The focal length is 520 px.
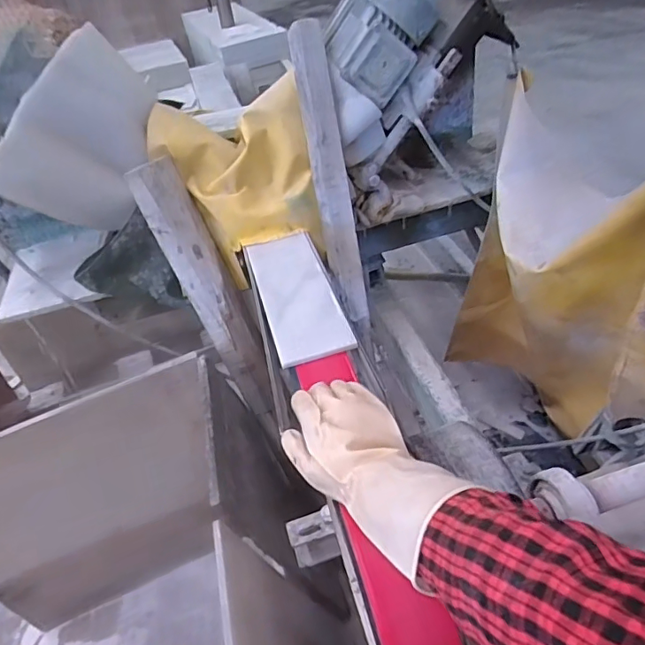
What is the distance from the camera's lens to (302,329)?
70.3 centimetres

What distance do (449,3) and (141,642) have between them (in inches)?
56.01

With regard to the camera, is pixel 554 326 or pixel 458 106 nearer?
pixel 554 326

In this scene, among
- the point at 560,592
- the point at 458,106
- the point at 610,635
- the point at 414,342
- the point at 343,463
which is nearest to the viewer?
the point at 610,635

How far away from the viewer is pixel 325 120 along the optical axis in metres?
0.884

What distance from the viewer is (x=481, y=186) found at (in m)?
1.077

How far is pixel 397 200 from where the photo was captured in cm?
100.7

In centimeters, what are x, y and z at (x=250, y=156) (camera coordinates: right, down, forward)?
(-12.4, -28.8, 89.9)

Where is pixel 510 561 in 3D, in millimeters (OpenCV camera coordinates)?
(108, 137, 297)

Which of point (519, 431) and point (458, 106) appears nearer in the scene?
point (458, 106)

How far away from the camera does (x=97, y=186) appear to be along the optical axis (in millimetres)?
848

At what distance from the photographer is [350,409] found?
53.9 cm

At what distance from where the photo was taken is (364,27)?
33.56 inches

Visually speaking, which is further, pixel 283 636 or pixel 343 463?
pixel 283 636

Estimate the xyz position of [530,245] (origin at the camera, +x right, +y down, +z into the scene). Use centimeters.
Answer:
(34.9, -12.9, 87.0)

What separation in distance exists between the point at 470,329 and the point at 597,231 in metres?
0.521

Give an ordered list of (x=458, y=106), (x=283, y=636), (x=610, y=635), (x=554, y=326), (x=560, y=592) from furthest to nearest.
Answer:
(x=458, y=106) → (x=554, y=326) → (x=283, y=636) → (x=560, y=592) → (x=610, y=635)

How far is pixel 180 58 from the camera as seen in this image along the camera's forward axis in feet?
8.083

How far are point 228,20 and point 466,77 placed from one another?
5.716ft

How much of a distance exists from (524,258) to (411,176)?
0.330 m

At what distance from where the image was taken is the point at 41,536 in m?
1.042

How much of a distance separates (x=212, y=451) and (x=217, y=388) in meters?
0.162

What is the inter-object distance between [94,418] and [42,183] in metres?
0.409
